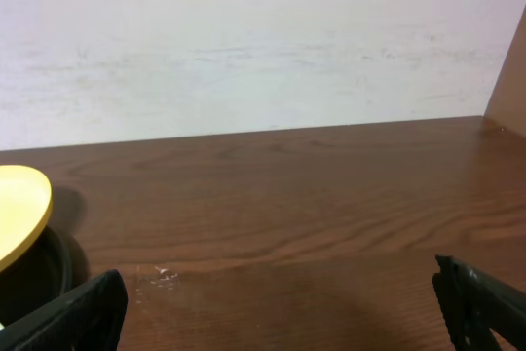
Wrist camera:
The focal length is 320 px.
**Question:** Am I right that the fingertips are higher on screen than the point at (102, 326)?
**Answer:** Yes.

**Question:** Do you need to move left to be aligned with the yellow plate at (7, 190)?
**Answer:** Yes.

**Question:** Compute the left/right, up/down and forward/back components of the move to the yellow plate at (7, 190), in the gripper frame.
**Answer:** Left 33.0 centimeters, down 10.8 centimeters, forward 27.0 centimeters.

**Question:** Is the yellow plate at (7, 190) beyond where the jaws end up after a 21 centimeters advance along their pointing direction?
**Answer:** Yes.

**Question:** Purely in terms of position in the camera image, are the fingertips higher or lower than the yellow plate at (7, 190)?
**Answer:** Lower.

